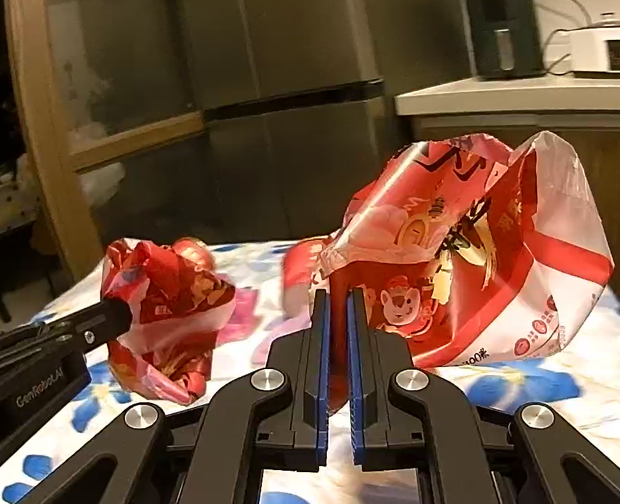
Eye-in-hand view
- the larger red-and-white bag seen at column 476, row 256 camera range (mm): 138
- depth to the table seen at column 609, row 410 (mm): 210
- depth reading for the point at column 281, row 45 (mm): 944
